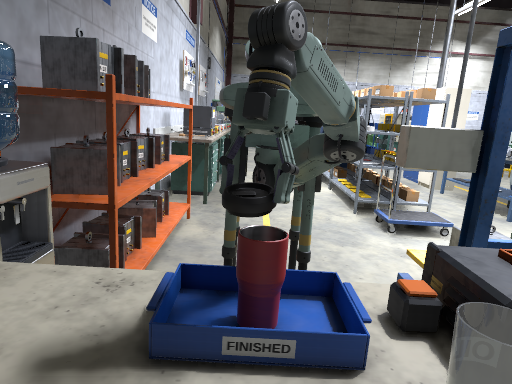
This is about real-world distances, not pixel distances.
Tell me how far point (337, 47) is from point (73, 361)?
15710 millimetres

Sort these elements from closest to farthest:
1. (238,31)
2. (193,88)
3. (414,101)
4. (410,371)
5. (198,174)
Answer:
(410,371)
(414,101)
(198,174)
(193,88)
(238,31)

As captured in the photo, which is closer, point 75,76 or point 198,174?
point 75,76

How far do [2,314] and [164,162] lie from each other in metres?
2.787

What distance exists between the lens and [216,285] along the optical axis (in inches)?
26.57

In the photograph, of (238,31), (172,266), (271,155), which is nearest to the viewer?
(271,155)

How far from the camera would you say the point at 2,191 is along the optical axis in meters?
1.065

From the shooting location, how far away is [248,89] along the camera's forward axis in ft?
1.690

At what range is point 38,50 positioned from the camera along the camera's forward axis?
2.050 metres

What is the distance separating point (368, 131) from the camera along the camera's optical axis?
4504 millimetres

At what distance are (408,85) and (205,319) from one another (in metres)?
16.311

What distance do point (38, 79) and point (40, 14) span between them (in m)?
0.372

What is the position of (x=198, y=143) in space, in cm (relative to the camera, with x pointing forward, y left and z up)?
(515.1, 83.8, 70.7)

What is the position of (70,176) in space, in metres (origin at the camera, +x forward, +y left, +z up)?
(1.878, 0.985, 0.082)

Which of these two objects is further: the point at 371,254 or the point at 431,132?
the point at 371,254

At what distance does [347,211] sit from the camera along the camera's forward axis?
4.842 metres

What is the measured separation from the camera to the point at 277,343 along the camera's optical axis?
18.90 inches

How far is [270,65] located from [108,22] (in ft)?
9.977

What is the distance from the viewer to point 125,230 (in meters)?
2.340

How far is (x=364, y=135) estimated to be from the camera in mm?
800

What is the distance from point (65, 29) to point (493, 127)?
2.612m

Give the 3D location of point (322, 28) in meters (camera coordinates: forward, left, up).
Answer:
(14.324, -2.695, 6.625)

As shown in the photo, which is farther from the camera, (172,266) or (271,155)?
(172,266)
